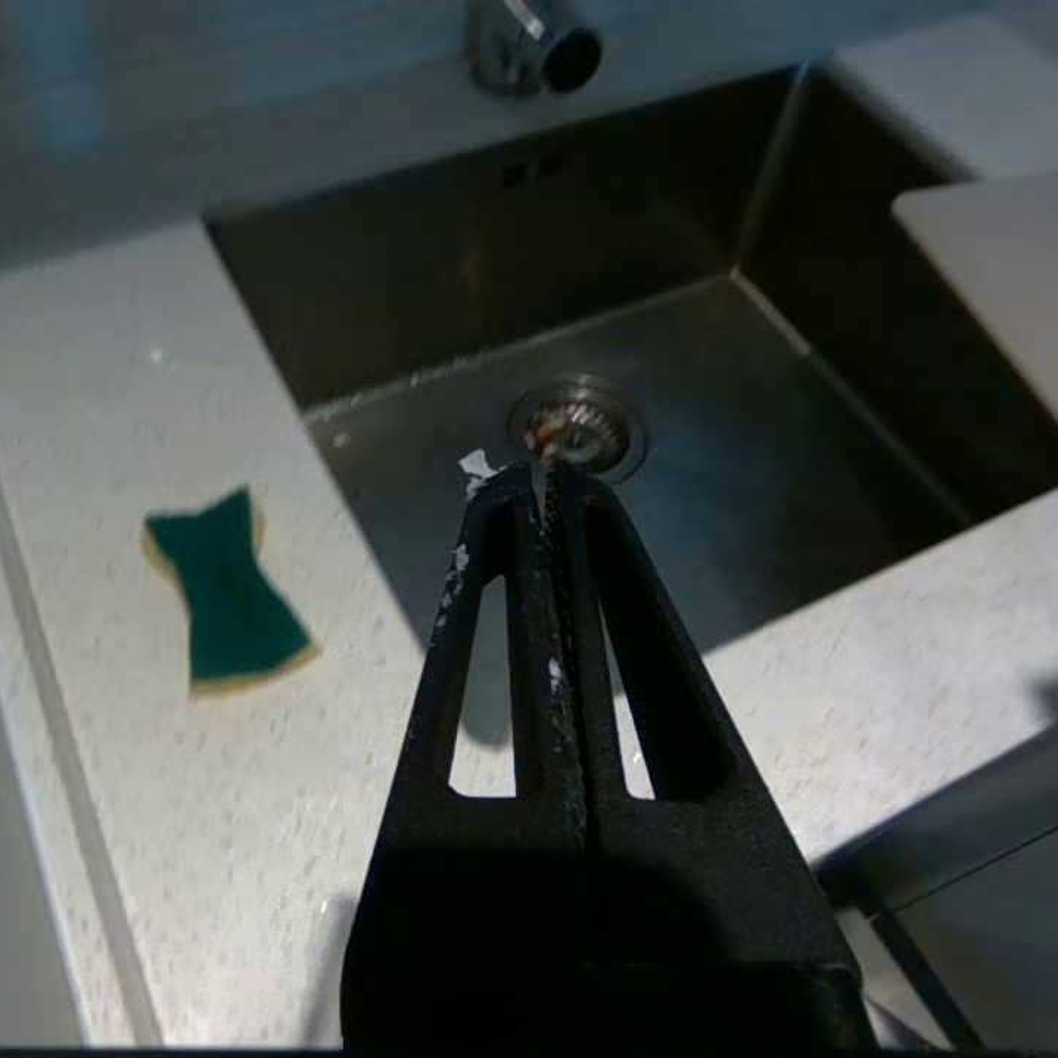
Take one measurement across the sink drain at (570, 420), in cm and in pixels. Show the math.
True size ≈ 11.6 cm
Edge pixels: (515, 404), (646, 444)
Size in pixels = sqrt((646 - 515)^2 + (444 - 404)^2) = 137 px
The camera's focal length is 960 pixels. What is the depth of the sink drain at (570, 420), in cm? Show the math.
Distance from the camera = focal length * true size / size in pixels = 960 * 11.6 / 137 = 81.3 cm
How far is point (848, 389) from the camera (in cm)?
83.4
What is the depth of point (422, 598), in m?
0.702
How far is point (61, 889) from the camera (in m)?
0.343
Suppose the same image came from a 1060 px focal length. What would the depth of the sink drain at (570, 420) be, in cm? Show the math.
Distance from the camera = focal length * true size / size in pixels = 1060 * 11.6 / 137 = 89.8 cm
